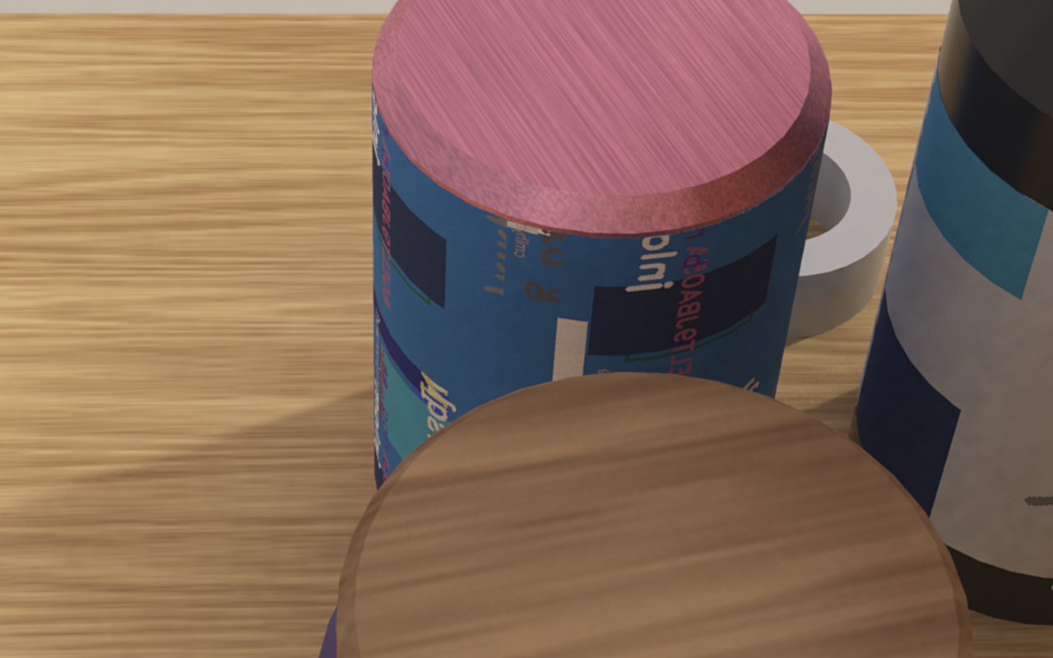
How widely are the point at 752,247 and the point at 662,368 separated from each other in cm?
2.5

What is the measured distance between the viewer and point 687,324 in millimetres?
353

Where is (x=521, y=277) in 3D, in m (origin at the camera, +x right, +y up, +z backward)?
(-0.001, 0.008, -0.344)

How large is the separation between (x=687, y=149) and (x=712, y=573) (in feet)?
0.35

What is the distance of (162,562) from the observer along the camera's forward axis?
42.0 centimetres

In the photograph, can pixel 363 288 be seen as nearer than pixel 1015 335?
No

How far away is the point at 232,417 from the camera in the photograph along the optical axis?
445 millimetres

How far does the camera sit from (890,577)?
0.25 metres

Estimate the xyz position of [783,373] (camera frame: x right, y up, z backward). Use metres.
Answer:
(0.053, -0.009, -0.459)

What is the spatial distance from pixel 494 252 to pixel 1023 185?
8.4 cm

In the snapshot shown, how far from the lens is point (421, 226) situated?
13.84 inches

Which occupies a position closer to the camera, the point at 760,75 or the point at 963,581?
the point at 760,75

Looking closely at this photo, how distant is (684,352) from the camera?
358mm

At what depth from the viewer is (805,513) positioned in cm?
25.7

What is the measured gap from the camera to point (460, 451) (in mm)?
261

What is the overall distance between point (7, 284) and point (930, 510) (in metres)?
0.20
